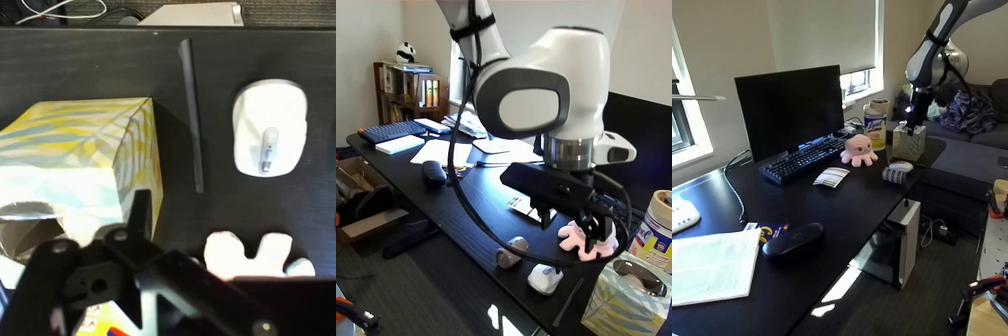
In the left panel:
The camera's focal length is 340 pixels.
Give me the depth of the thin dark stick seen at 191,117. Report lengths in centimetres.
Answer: 31 cm
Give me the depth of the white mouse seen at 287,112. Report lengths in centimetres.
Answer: 27 cm
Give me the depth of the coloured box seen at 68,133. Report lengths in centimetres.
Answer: 25 cm
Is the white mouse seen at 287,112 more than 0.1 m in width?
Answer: No
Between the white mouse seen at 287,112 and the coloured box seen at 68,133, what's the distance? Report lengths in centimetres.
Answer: 17 cm
